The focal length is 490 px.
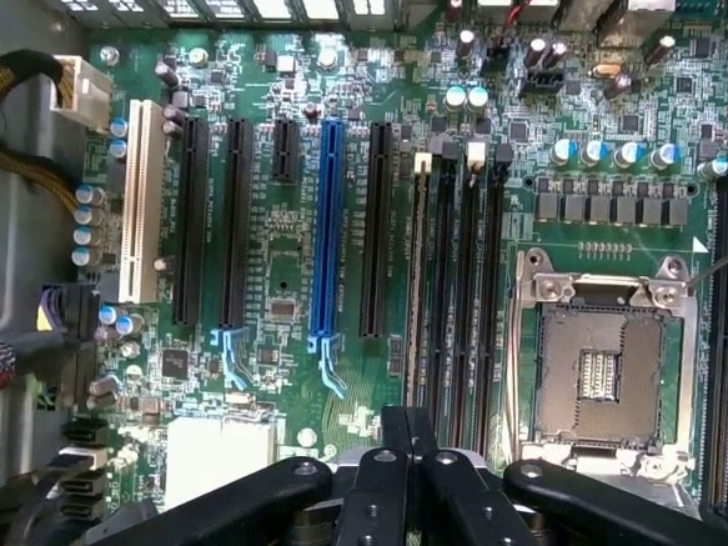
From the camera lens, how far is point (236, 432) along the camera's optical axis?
0.21 meters

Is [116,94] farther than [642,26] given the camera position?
Yes

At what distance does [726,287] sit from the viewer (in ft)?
0.65

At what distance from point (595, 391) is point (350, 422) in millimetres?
104

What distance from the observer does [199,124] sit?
0.21m

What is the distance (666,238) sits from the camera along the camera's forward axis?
0.663 ft

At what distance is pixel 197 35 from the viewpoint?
0.22 m

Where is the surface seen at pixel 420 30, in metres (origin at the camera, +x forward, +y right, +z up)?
(0.213, 0.024, 0.105)

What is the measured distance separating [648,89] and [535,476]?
0.18 metres

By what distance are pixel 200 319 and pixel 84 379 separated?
2.22 inches

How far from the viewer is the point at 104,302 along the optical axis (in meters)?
0.22

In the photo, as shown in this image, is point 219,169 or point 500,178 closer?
point 500,178

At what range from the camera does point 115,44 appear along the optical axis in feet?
0.73

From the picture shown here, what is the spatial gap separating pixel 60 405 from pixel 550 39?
0.26 metres

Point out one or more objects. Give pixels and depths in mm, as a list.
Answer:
- empty CPU socket (598, 365): 203 mm

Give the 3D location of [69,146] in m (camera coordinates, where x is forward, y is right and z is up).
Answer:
(0.219, -0.131, 0.056)

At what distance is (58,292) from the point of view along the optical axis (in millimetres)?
196
